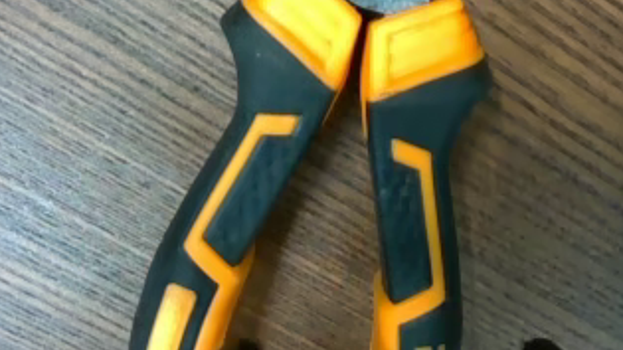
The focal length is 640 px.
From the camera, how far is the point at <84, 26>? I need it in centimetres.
11.9 centimetres

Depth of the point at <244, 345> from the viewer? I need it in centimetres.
9.3 centimetres

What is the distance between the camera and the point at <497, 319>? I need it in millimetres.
124 millimetres

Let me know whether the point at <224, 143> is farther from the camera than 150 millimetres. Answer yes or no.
no

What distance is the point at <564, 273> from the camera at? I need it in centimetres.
12.0 centimetres

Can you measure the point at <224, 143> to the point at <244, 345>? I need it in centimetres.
3.1 centimetres

